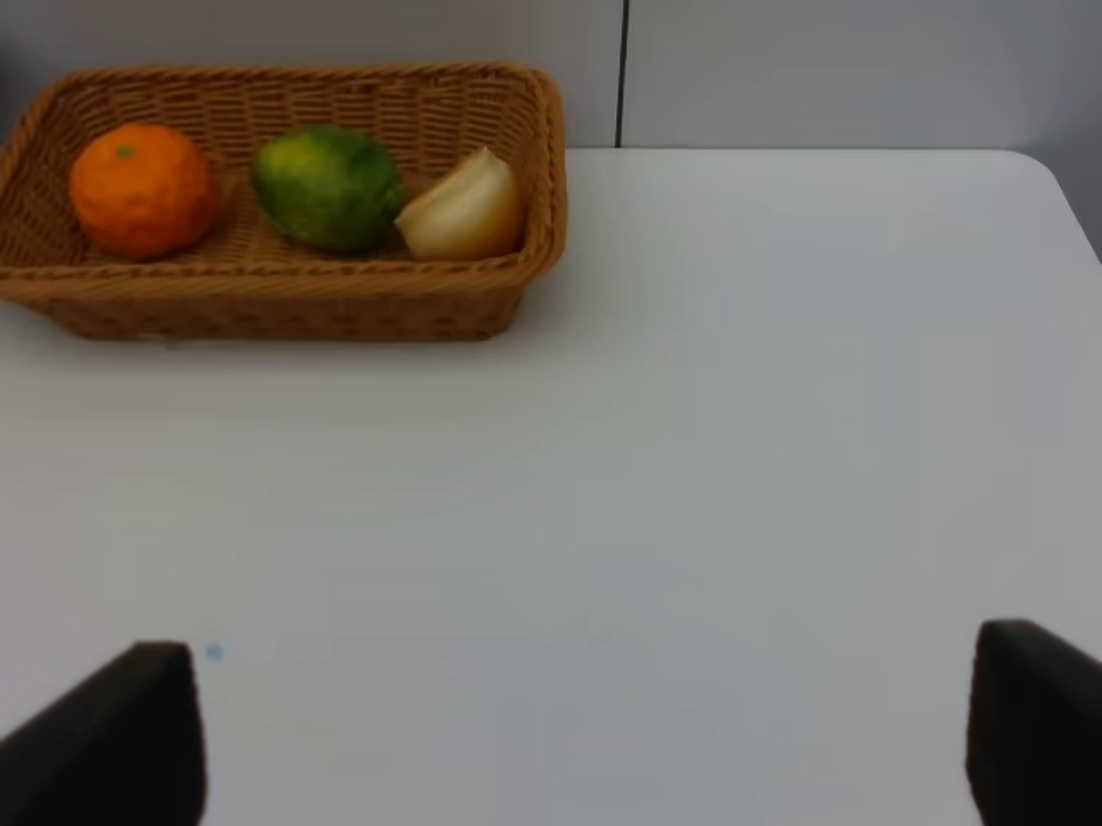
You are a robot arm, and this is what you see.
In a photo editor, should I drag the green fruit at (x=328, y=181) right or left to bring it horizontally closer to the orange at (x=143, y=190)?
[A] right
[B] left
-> [B]
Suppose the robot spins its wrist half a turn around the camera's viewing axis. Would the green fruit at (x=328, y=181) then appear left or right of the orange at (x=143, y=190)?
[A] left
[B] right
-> [A]
